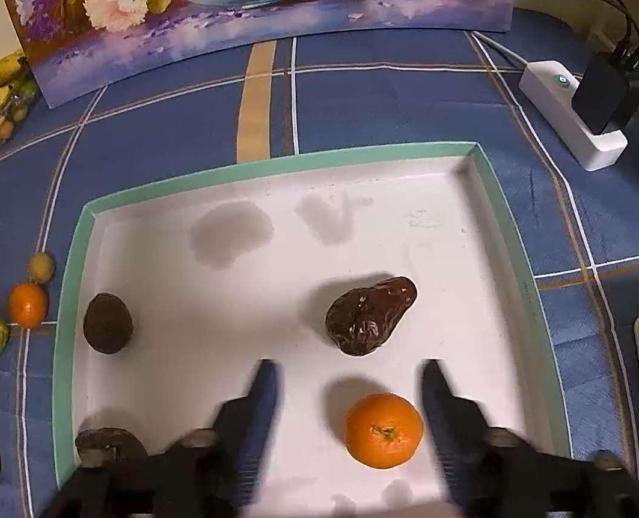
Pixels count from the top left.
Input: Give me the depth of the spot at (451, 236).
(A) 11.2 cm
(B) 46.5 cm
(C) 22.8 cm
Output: C
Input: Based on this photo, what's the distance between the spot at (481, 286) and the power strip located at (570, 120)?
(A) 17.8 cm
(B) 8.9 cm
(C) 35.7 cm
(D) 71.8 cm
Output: A
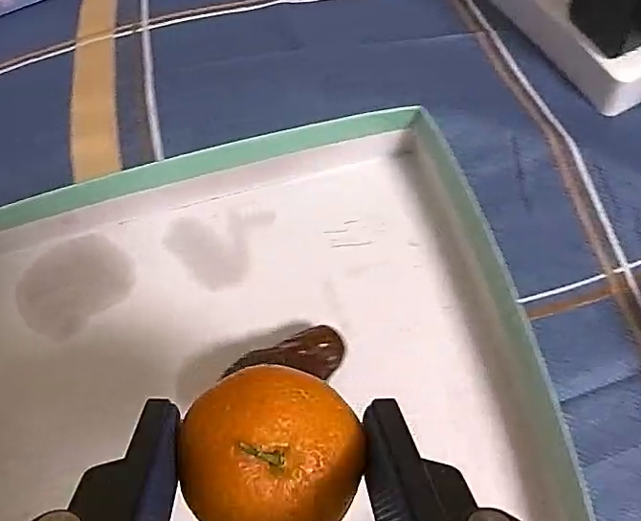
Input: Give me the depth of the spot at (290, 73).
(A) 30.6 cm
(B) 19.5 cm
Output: A
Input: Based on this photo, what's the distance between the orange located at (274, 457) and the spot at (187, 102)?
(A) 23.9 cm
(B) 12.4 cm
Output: A
